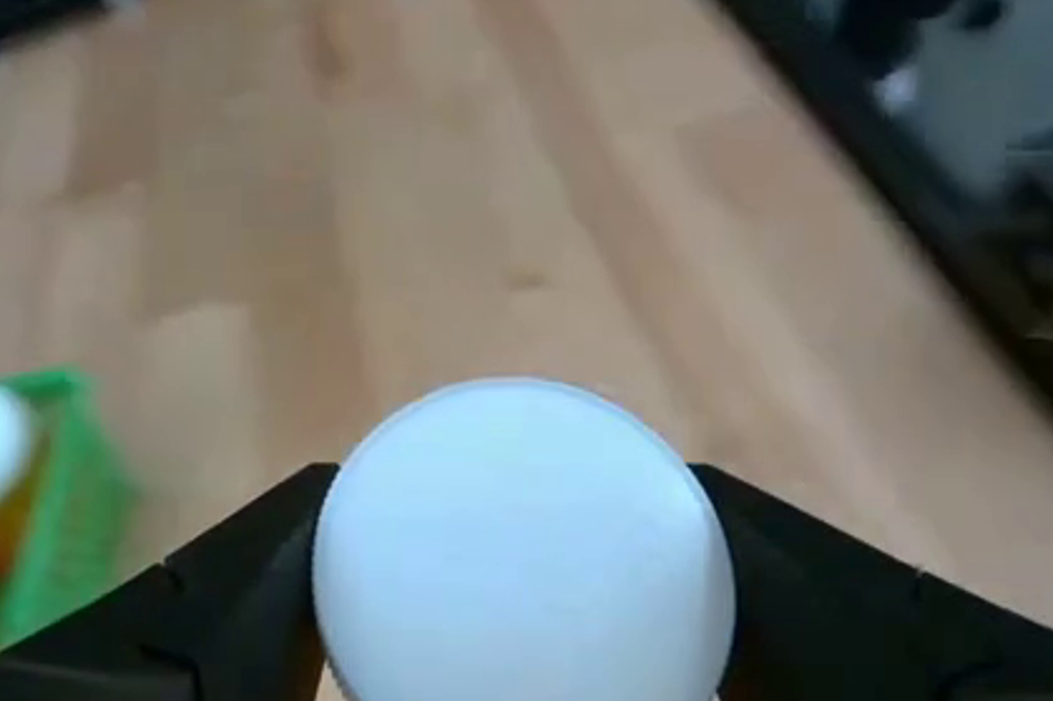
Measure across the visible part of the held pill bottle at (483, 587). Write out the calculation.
Physical size ≈ 4.5 cm
Edges: (315, 587), (735, 587)
Size in the image = 735 − 315 = 420 px
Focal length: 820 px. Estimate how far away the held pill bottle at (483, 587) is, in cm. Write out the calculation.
Distance from the camera = focal length × physical size / size in the image = 820 × 4.5 / 420 = 8.8 cm
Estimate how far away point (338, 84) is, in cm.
41.2
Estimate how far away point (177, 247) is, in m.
0.373
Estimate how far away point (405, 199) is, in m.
0.352
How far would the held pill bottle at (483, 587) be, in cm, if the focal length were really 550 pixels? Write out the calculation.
Distance from the camera = focal length × physical size / size in the image = 550 × 4.5 / 420 = 5.9 cm
